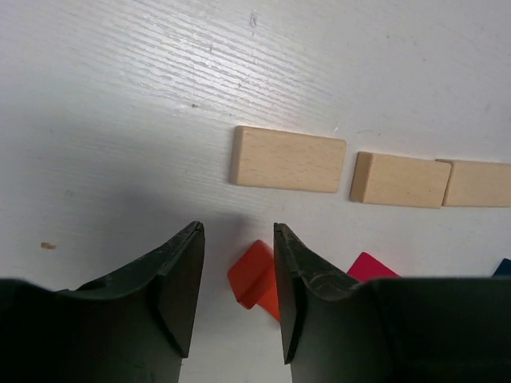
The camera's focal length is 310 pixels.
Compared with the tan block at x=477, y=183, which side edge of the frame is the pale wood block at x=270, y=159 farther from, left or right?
right
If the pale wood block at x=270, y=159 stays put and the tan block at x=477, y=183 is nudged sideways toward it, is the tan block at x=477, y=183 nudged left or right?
left
